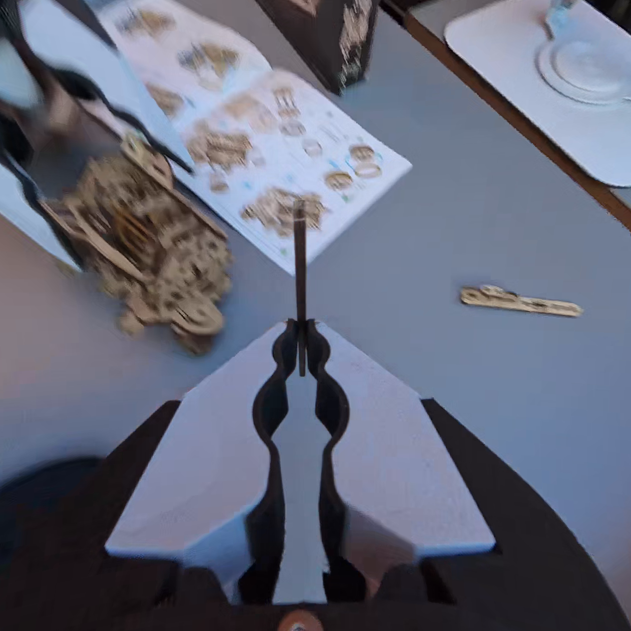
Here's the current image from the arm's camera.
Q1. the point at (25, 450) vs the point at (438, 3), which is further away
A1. point at (438, 3)

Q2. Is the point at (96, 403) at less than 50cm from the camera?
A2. yes

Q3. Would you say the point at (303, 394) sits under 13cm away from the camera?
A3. no

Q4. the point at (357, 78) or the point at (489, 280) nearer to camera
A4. point at (489, 280)

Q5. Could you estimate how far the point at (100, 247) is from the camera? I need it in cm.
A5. 20.3

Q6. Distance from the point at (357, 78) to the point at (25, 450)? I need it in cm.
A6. 36.9

